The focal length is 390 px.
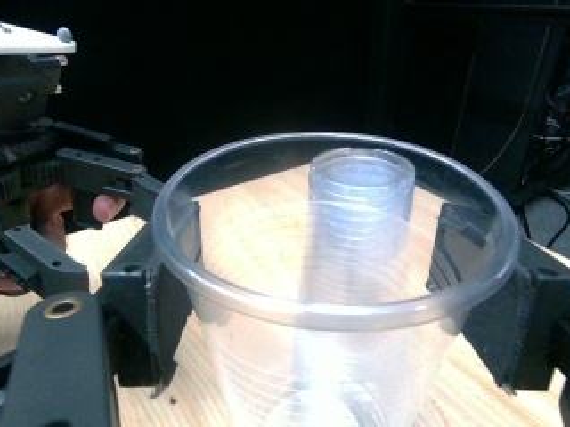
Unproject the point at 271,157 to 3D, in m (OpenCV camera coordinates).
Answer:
(-0.004, -0.018, 0.127)

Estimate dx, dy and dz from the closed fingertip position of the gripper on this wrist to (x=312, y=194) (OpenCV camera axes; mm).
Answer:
(2, -13, 22)

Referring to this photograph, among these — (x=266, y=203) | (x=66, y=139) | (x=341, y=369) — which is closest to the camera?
(x=341, y=369)

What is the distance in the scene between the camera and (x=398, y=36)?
134.9cm

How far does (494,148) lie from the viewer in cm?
134.5

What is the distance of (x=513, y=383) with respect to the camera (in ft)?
0.248

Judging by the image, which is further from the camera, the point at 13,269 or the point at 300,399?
the point at 13,269

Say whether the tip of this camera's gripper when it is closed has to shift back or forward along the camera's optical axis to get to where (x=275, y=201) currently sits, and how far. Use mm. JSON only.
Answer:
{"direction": "forward", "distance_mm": 22}

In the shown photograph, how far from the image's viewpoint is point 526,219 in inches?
57.85

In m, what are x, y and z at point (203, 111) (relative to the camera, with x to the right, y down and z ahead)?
(-0.222, -0.281, 1.056)

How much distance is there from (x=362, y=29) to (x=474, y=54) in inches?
14.66

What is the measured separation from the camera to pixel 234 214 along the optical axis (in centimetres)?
12.3

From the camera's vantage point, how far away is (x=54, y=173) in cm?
21.0

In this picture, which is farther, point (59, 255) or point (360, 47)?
point (360, 47)

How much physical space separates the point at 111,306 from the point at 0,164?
0.551ft

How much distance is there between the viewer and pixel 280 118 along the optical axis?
4.077ft

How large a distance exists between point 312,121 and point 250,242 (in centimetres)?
125.2

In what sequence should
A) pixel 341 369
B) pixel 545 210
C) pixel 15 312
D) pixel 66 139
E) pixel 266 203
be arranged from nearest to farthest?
1. pixel 341 369
2. pixel 266 203
3. pixel 66 139
4. pixel 15 312
5. pixel 545 210

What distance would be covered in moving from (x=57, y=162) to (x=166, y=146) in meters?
0.851

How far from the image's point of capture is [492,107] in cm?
129.2

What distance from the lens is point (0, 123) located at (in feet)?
0.654

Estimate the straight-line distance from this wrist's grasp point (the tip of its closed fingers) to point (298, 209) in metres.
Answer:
0.027

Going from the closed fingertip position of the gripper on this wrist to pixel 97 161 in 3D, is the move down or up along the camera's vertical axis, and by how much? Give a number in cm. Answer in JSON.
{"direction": "up", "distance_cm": 3.5}

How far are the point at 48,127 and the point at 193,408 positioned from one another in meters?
0.209

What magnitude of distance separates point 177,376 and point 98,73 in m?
0.789

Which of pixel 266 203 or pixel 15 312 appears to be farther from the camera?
pixel 15 312

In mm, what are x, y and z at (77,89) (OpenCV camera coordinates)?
(-458, -274, 844)
